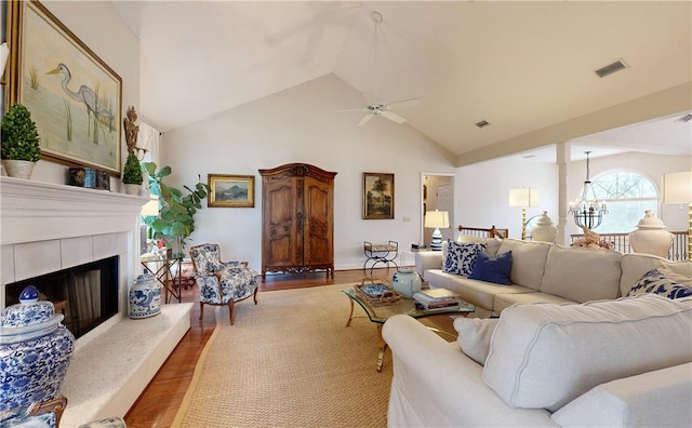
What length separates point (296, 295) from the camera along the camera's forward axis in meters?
4.12

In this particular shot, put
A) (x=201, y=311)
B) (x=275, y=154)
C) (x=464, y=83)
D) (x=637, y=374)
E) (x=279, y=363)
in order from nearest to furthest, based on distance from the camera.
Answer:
1. (x=637, y=374)
2. (x=279, y=363)
3. (x=201, y=311)
4. (x=464, y=83)
5. (x=275, y=154)

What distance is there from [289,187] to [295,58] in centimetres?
201

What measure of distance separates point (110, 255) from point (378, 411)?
237cm

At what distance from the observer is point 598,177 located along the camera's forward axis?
7.50 metres

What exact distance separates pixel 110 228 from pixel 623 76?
545 cm

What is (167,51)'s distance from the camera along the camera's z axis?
122 inches

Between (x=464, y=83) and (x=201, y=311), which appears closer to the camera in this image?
(x=201, y=311)

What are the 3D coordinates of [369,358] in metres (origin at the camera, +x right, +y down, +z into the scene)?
(0.19, 1.17, 2.36)

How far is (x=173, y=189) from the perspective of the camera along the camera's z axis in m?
4.41

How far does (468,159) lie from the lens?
254 inches

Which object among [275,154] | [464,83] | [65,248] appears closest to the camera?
[65,248]

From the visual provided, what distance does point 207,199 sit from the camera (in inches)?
207

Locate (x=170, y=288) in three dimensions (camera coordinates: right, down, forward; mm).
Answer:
(-2667, 1124, 4418)

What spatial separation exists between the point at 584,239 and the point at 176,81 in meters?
5.23

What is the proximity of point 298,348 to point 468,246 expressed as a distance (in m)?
2.26

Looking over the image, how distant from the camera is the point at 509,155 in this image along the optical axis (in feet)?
17.9

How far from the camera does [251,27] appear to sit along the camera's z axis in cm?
327

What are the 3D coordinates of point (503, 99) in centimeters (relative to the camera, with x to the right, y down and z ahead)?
(244, -177, 451)

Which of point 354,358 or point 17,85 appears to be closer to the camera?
point 17,85

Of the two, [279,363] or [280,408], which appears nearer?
[280,408]

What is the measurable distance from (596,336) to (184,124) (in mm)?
5880

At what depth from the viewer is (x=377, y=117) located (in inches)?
244
